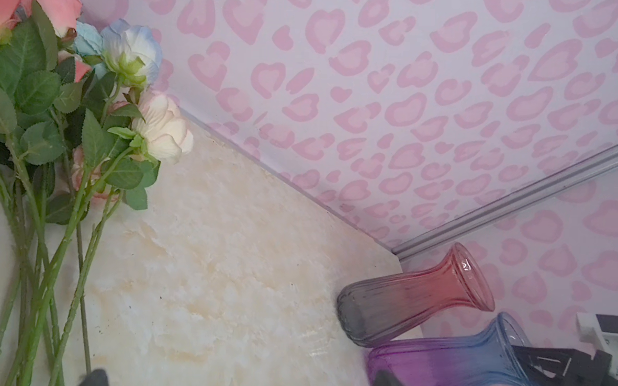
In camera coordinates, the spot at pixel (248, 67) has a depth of 55.7 cm.
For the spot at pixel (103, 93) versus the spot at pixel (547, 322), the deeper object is the spot at pixel (547, 322).
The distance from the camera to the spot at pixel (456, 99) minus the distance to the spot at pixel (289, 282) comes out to 11.6 cm.
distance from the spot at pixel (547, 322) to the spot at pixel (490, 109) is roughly 42.9 cm
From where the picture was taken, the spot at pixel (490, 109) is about 72.5 cm away.
